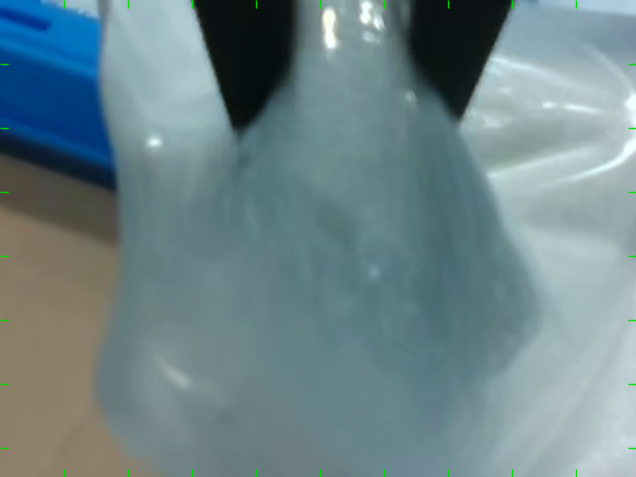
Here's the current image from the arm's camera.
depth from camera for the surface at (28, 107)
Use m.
0.36
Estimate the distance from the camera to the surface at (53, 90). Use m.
0.35
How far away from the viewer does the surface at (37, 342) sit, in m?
0.34
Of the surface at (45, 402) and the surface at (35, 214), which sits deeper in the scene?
surface at (35, 214)
